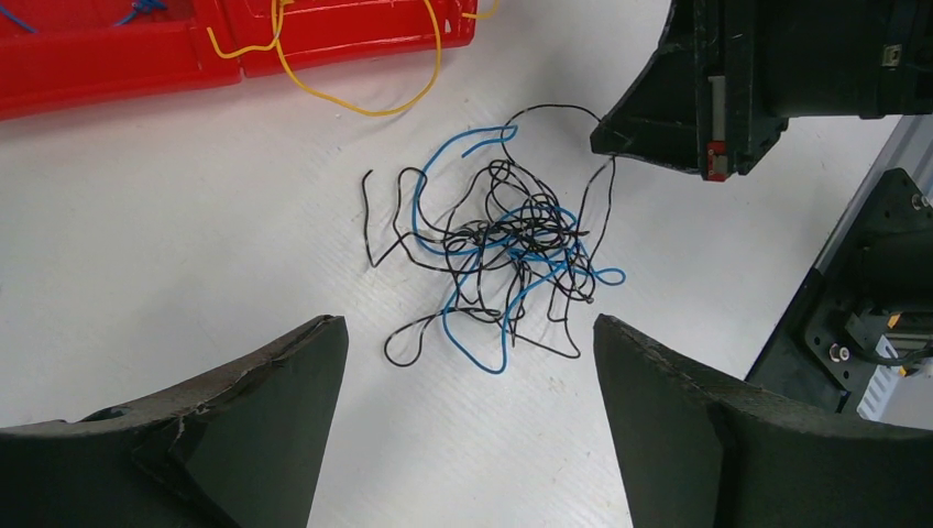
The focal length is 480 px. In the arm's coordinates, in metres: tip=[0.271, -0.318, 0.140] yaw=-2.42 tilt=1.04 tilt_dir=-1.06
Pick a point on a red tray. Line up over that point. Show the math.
Red tray: at (83, 63)
Going straight down, the gripper lands at: (395, 331)
Error right in the image: about -0.139 m
Error up in the image: about 0.107 m
Image right, in the arm's axes = (cos(yaw), sin(yaw)) = (cos(-2.42), sin(-2.42)) = (-0.751, -0.661)
Image up, in the arm's axes = (-sin(yaw), cos(yaw)) = (0.661, -0.751)
Move = error right * image right + error up * image up = -0.139 * (-0.751, -0.661) + 0.107 * (0.661, -0.751) = (0.175, 0.012) m
Target = tip + move = (0.271, -0.318) + (0.175, 0.012) = (0.446, -0.306) m
Length of the move = sqrt(0.175^2 + 0.012^2) = 0.175 m
Lined up before moving (within 0.02 m)? 0.175 >= 0.02, so no
